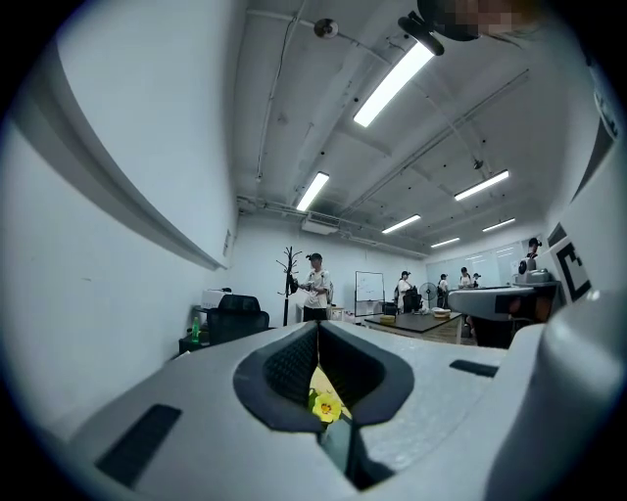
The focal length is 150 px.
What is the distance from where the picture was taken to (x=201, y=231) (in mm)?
1564

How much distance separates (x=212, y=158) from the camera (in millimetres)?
1384

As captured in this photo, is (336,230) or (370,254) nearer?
(336,230)

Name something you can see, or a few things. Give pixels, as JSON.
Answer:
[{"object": "flower", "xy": [325, 407]}]

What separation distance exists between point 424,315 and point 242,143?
3871 mm

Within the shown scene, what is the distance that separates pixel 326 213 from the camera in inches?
184.16

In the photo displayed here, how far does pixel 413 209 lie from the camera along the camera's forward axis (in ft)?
14.482

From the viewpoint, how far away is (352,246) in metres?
5.259

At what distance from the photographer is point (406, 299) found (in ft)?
11.071

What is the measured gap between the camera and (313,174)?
120.37 inches

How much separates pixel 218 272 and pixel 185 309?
1.648 metres

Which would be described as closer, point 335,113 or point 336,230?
point 335,113

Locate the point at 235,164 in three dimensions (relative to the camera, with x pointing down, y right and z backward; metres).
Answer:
(-1.593, -1.491, -2.389)

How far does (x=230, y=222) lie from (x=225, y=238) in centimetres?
43.8

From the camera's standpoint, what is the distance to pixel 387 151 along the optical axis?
2.327 metres

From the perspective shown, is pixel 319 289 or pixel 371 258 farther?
pixel 371 258

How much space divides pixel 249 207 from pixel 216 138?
256.6 centimetres

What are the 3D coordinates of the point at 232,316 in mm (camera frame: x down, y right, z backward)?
(566, -686, -1088)
